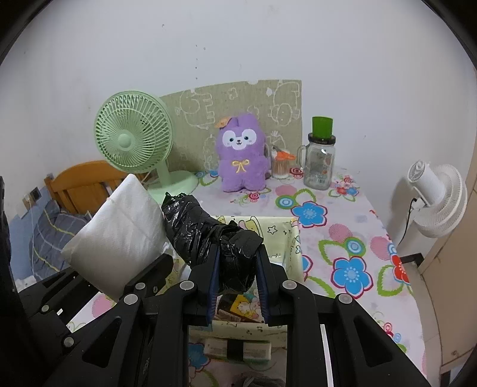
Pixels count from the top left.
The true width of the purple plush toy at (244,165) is 121 millimetres.
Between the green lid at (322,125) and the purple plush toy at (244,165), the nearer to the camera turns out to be the green lid.
